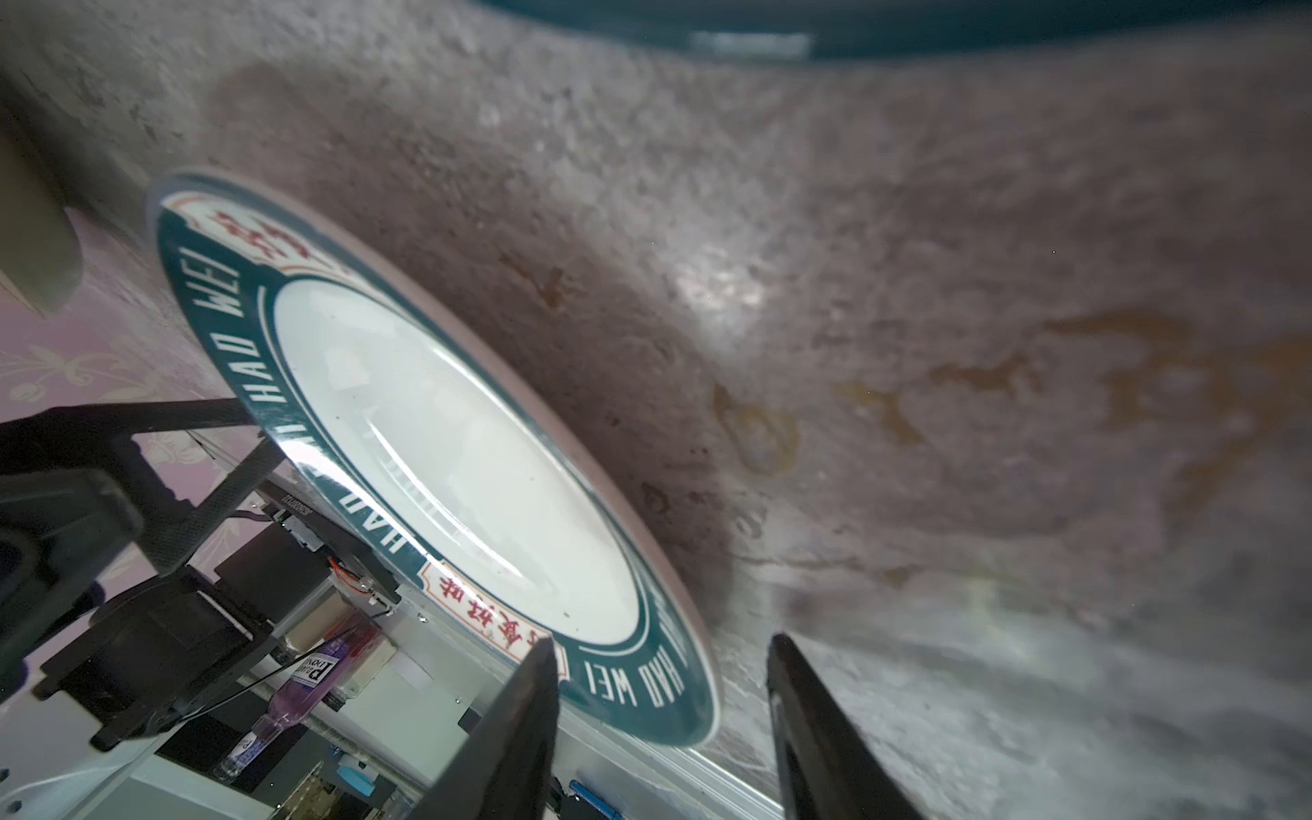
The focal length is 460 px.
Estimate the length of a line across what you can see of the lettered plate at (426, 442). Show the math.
Actual size ≈ 16.2 cm
Edges: (162, 179), (714, 731)
Apparent size = sqrt((714 - 162)^2 + (731 - 179)^2) = 781 px
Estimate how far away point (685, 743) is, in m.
0.126
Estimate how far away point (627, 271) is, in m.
0.066
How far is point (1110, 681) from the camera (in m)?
0.064
